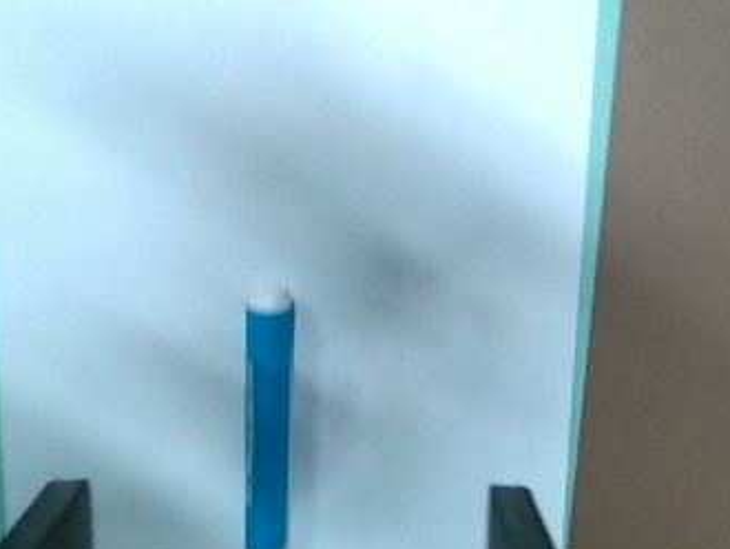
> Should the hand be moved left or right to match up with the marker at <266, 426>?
Left
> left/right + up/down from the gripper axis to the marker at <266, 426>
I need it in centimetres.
1.8 cm to the left / 3.1 cm down
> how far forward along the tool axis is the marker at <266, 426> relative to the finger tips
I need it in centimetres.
About 13.3 cm
